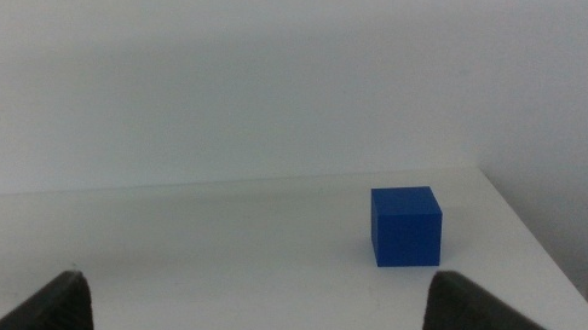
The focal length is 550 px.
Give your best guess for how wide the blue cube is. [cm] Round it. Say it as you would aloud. Five centimetres
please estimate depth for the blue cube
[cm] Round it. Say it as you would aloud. Forty-five centimetres
